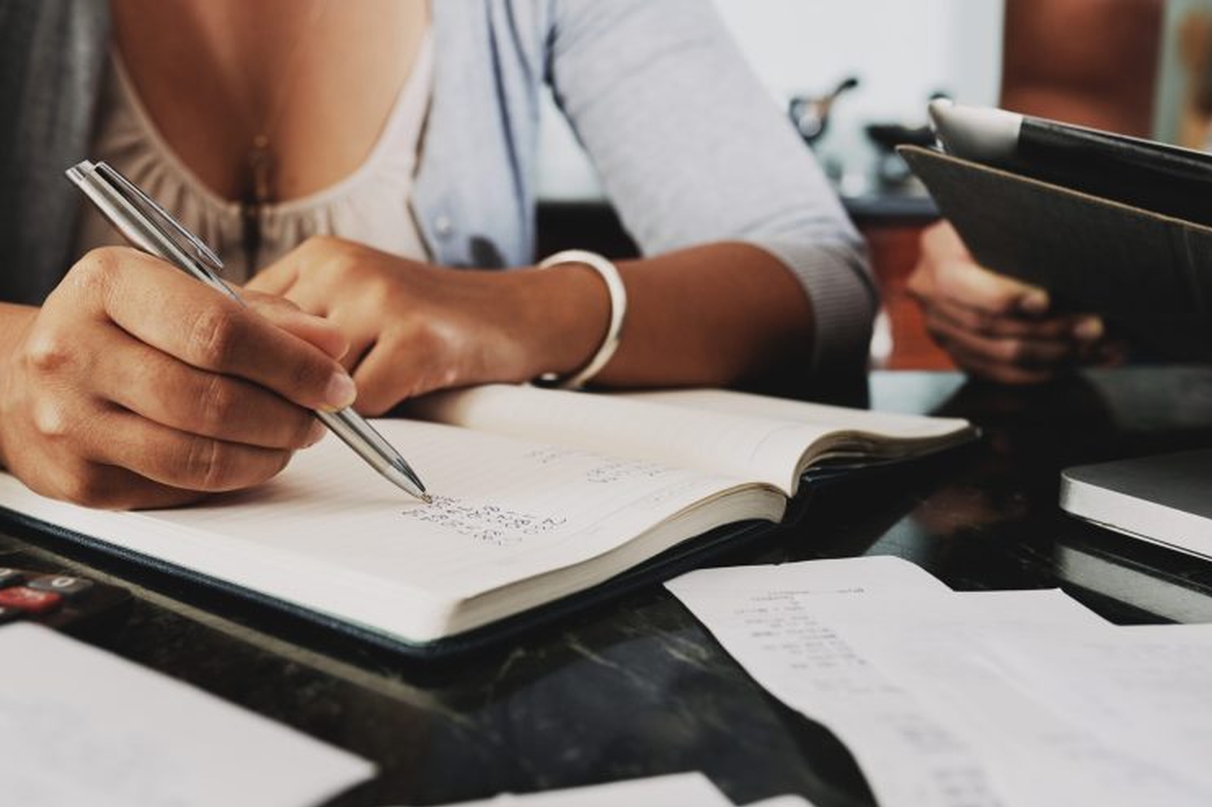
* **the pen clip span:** 0.040 m.
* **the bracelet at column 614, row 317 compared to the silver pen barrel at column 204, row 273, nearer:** The silver pen barrel.
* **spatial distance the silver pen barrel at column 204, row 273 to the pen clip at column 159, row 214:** 0.018 m.
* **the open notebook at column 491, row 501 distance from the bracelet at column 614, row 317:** 0.178 m.
